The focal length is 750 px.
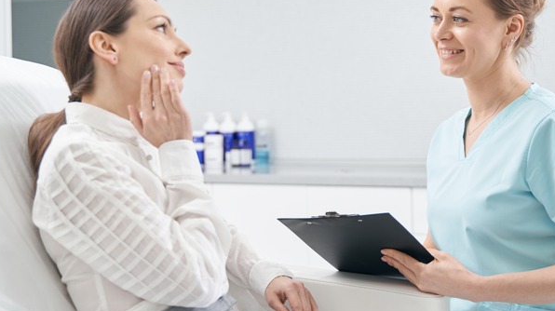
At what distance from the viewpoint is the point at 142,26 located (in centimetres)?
135

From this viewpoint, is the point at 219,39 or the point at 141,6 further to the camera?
the point at 219,39

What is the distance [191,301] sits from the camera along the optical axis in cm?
116

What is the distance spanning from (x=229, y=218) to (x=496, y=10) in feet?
5.51

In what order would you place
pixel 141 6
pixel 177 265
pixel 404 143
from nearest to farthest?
pixel 177 265, pixel 141 6, pixel 404 143

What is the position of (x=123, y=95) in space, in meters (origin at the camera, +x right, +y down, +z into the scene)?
(-0.28, -0.11, 1.35)

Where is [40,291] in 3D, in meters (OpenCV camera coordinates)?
(-0.38, 0.22, 1.21)

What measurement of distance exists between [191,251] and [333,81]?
2114mm

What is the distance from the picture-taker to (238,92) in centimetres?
335

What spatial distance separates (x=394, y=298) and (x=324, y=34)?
1.96 meters

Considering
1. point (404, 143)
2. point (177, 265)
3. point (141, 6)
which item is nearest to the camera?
point (177, 265)

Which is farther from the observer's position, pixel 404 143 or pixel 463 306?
pixel 404 143

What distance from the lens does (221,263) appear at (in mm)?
1223

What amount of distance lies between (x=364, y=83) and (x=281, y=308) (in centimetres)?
183

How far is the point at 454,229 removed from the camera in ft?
4.74

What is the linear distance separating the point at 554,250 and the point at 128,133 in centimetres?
80

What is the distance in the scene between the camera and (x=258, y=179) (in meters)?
2.81

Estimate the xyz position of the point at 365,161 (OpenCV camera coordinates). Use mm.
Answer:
(370, 26, 3128)

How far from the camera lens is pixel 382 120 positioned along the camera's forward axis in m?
3.09

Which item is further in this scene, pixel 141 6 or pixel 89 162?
pixel 141 6

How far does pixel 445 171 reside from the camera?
1536mm

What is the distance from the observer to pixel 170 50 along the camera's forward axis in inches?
53.2

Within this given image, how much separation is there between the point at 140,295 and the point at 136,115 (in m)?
0.32
